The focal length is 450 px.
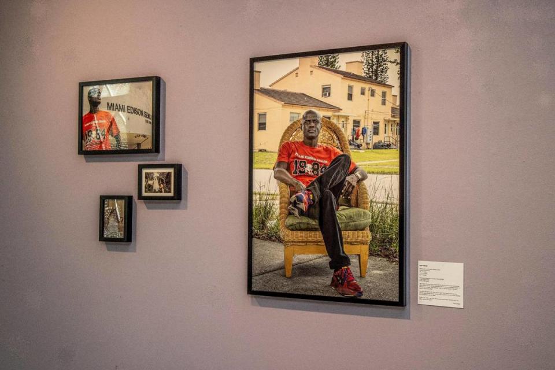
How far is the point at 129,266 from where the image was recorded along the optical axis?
2.08 meters

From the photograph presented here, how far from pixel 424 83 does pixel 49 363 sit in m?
2.15

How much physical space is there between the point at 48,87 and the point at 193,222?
105 cm

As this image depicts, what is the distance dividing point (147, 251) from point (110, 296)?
30cm

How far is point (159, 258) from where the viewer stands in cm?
203

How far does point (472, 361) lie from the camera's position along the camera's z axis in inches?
62.0

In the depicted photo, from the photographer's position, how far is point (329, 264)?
172cm

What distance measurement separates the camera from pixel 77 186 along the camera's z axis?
2172 millimetres

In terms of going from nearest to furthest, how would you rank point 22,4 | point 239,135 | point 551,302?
point 551,302
point 239,135
point 22,4

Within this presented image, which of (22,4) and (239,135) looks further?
(22,4)

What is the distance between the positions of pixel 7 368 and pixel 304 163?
185cm

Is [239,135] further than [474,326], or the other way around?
[239,135]

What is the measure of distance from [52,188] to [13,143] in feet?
1.14

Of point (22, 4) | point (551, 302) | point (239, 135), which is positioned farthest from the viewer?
point (22, 4)

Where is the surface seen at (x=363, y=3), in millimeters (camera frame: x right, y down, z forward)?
(338, -710, 1757)

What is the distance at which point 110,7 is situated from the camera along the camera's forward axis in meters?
2.16

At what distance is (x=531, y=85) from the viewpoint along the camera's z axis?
1546 mm

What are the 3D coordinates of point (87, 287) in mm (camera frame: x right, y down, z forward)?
(-911, 491, 2146)

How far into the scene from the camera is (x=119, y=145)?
2.06m

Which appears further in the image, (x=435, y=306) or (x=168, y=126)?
(x=168, y=126)

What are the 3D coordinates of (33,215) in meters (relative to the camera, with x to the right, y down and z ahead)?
(-1.22, 0.15, 2.24)

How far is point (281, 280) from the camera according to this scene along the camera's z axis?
1795 millimetres

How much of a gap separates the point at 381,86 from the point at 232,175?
709 mm
